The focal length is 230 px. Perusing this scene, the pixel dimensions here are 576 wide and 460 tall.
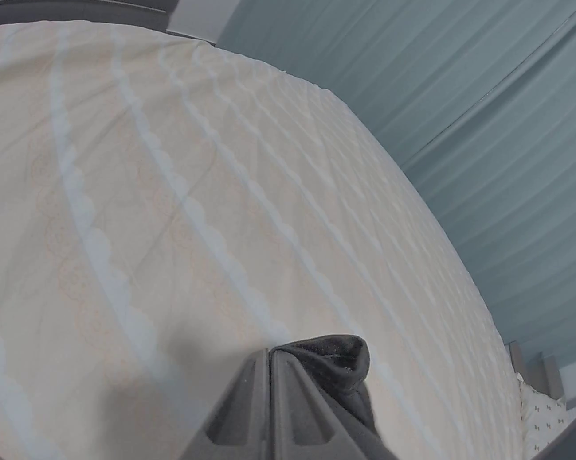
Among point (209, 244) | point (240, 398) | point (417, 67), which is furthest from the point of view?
point (417, 67)

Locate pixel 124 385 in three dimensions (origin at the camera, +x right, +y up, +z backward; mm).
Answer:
(-79, -77, -83)

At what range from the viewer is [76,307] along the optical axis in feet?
0.28

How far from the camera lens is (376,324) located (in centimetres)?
23.3

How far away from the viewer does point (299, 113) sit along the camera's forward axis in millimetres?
459

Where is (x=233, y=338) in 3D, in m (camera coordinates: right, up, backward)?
(-0.034, -0.068, -0.134)

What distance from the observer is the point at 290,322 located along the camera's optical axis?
0.551 ft

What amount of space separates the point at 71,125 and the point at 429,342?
1.596ft

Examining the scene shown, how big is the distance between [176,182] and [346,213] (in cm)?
23.1

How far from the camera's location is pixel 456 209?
102.9 cm

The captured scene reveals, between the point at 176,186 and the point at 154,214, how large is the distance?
0.114 ft

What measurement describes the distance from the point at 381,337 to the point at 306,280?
114 millimetres

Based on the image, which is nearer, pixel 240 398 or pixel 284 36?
pixel 240 398

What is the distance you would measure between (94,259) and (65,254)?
17 millimetres

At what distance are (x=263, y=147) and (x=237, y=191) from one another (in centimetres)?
10.2

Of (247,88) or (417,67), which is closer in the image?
(247,88)

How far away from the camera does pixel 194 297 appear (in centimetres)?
13.3

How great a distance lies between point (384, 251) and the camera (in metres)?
0.34

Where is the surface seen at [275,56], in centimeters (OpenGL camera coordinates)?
(-6.7, 117.7, -134.0)

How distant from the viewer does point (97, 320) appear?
0.09 metres

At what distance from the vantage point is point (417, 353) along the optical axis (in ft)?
0.84

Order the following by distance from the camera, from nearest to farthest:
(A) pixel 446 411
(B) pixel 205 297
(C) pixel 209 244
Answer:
(B) pixel 205 297
(C) pixel 209 244
(A) pixel 446 411
